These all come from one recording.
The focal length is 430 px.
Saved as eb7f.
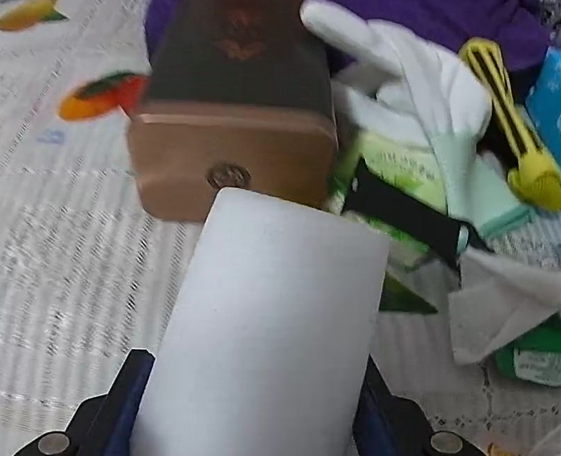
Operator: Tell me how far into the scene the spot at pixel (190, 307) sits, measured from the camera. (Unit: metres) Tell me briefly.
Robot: About 0.104 meters from the camera.
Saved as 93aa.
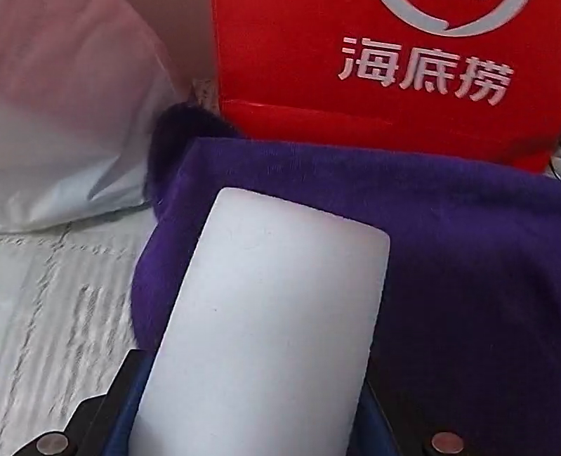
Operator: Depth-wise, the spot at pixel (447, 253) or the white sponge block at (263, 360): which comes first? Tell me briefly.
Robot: Should be the white sponge block at (263, 360).
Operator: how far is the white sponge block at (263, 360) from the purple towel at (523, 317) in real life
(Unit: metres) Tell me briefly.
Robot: That's roughly 0.196 meters.
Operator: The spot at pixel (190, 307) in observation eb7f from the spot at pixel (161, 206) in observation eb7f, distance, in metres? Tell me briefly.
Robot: It's about 0.094 meters.
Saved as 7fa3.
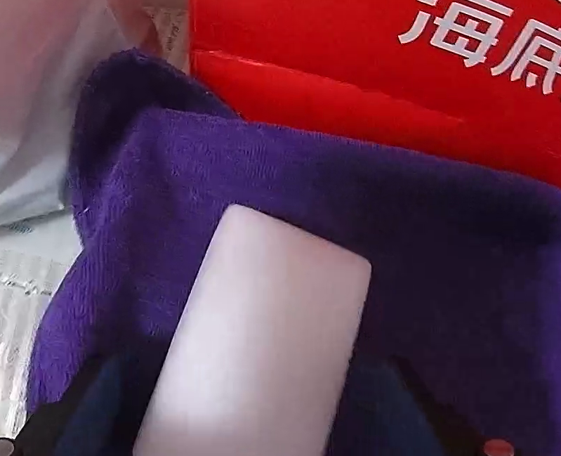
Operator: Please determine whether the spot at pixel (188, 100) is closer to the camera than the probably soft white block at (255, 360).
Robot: Nope
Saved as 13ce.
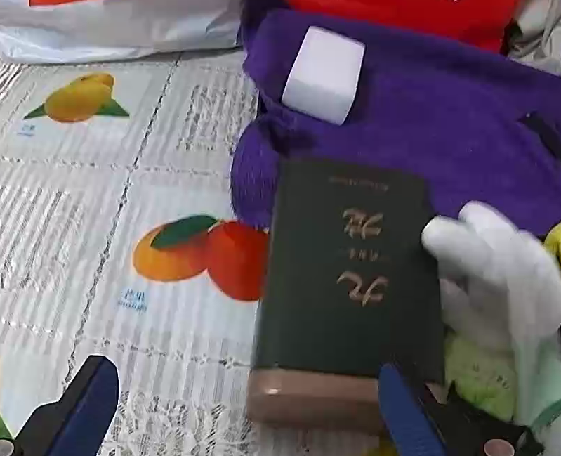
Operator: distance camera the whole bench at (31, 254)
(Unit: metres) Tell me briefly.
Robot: Approximately 0.232 meters.
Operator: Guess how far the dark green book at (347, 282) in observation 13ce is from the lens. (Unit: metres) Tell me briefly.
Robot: It's 0.174 meters away.
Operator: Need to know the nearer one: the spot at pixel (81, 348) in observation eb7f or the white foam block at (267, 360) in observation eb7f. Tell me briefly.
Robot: The white foam block at (267, 360) in observation eb7f is nearer the lens.
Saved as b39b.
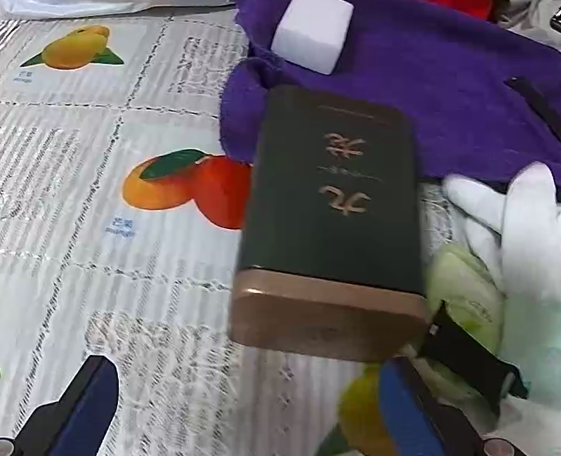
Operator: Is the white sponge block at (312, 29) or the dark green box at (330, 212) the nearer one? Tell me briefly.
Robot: The dark green box is the nearer one.
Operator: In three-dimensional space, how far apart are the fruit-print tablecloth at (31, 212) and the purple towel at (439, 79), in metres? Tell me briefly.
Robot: They're about 0.335 meters apart.
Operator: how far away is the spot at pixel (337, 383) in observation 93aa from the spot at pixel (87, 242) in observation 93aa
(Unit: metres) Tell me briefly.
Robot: The distance is about 0.190 meters.
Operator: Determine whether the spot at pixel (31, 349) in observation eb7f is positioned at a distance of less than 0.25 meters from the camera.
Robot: Yep
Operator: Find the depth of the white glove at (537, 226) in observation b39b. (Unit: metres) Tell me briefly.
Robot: 0.209 meters, roughly.
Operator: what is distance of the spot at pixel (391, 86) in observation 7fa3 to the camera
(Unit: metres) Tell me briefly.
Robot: About 0.141 meters from the camera.
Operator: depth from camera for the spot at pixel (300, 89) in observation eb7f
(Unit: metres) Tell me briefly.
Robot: Estimated at 0.164 meters.
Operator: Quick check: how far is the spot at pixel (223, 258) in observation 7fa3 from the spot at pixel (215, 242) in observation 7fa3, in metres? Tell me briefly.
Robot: Close to 0.006 meters.
